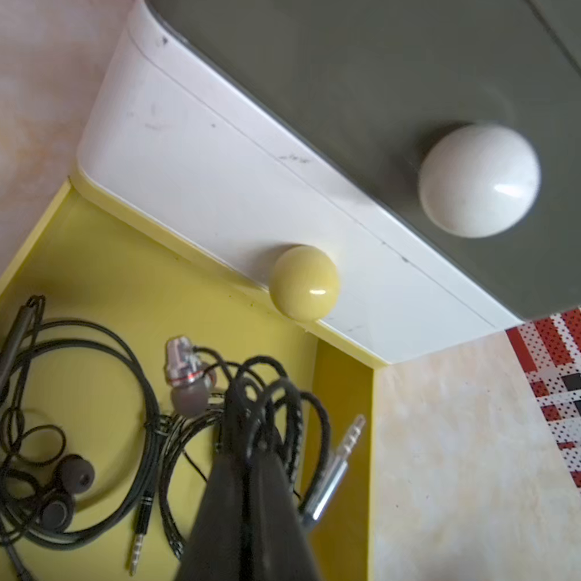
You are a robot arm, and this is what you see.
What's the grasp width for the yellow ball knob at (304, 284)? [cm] 2.7
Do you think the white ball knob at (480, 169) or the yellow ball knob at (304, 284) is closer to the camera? white ball knob
